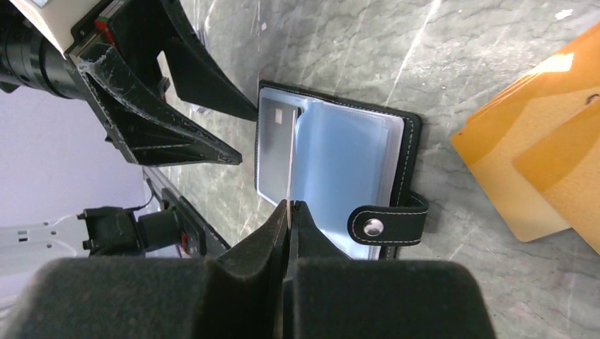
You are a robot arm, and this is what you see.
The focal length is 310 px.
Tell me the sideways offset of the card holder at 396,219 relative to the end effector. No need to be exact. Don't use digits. right by two inches
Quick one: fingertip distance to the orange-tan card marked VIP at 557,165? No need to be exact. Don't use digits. four inches
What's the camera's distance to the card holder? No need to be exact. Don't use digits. six inches
